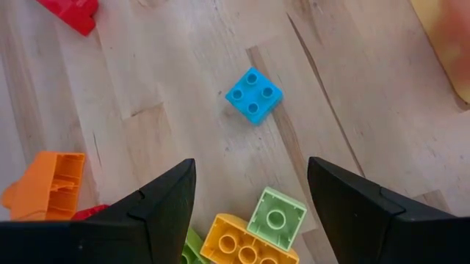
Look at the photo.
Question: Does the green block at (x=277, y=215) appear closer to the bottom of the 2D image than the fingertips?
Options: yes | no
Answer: yes

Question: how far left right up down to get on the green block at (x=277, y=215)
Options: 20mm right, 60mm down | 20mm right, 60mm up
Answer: 20mm right, 60mm down

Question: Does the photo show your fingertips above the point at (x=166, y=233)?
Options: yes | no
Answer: yes

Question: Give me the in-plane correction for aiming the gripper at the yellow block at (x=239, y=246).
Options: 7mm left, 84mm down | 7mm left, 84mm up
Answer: 7mm left, 84mm down

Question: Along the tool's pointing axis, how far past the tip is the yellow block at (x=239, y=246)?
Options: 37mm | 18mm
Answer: 37mm

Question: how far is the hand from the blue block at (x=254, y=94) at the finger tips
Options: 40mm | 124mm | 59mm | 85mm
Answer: 85mm

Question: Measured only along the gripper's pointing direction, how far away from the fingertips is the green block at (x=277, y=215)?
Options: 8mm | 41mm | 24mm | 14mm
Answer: 41mm

